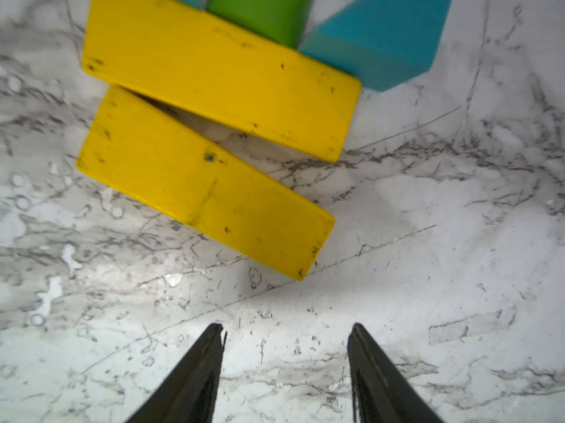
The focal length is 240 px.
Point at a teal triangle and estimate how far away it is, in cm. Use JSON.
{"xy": [378, 40], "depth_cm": 7.3}
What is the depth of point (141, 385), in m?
0.114
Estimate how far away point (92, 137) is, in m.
0.077
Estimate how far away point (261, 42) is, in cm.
8.0
